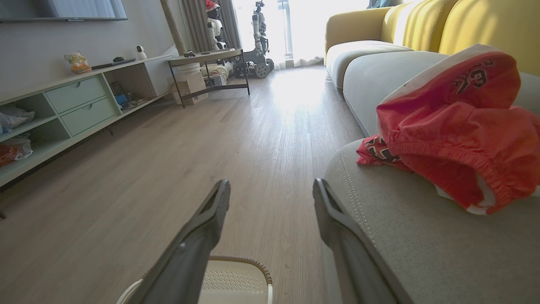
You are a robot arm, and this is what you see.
[request] Compute the depth of the dark-legged table near (211,71) in camera coordinates. Use m.
[reply] It's 2.85 metres away.
[request] Compute the depth of the spot at pixel (136,257) in camera coordinates. Use m.
[reply] It's 0.70 metres away.
[request] Compute the depth of the spot at pixel (102,49) in camera coordinates. Use m.
[reply] It's 1.93 metres away.
[request] Compute the depth of the spot at pixel (273,240) in camera coordinates. Use m.
[reply] It's 0.68 metres away.
